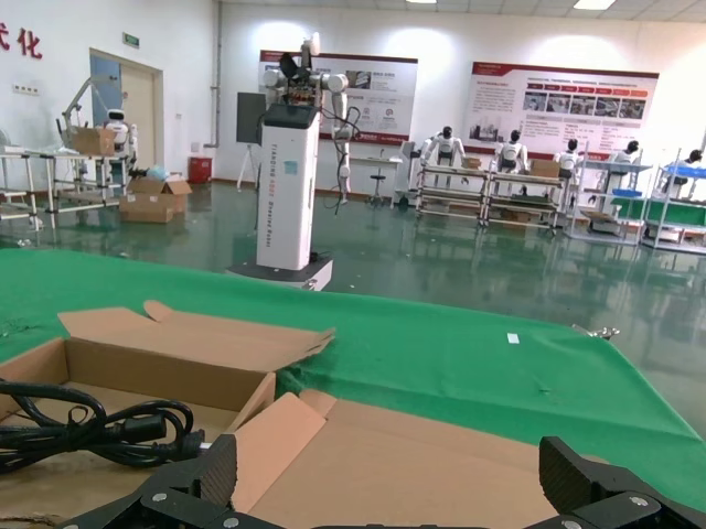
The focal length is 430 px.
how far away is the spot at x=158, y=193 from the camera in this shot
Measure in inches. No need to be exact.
Depth: 200 inches.
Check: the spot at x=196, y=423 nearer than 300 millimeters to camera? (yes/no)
no
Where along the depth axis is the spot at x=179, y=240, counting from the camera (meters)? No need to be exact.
4.22 meters, roughly.
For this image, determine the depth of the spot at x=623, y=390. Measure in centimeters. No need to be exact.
It's 56 centimeters away.
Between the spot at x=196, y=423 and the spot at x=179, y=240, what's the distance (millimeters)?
They're about 4124 millimeters apart.
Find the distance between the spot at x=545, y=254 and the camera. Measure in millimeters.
Maybe 4688 millimeters.
